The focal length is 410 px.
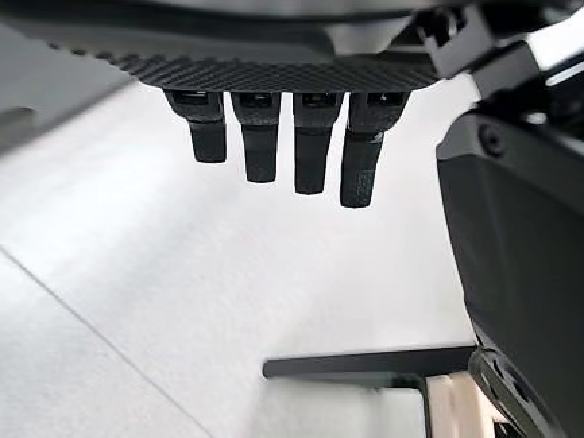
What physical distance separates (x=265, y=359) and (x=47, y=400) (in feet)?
1.014

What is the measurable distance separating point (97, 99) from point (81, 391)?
0.387m

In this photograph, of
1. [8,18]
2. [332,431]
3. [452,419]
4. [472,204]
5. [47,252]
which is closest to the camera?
[8,18]

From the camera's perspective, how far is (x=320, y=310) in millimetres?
768

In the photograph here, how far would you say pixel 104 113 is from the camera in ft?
2.004

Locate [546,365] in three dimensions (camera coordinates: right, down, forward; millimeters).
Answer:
(46, 27, 76)

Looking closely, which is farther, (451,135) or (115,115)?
(115,115)

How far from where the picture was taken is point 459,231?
82 millimetres

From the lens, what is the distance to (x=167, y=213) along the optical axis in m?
0.628

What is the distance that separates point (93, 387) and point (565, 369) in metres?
0.539

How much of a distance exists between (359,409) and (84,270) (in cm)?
53.4

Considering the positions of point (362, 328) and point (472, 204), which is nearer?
point (472, 204)

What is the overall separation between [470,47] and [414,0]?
0.046 ft

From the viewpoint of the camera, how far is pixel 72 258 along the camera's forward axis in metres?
0.520

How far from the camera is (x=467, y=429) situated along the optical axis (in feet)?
1.153

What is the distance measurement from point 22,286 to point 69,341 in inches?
3.39

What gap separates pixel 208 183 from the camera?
695 mm

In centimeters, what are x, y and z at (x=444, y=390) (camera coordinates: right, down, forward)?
(14.4, 16.2, 39.4)

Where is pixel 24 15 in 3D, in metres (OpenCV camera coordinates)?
(-0.036, -0.027, 0.053)

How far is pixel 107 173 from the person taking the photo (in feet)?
1.919

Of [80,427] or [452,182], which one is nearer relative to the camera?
[452,182]

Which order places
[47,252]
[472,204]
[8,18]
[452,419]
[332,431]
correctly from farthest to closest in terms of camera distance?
[332,431]
[47,252]
[452,419]
[472,204]
[8,18]

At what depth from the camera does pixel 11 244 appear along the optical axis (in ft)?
1.578
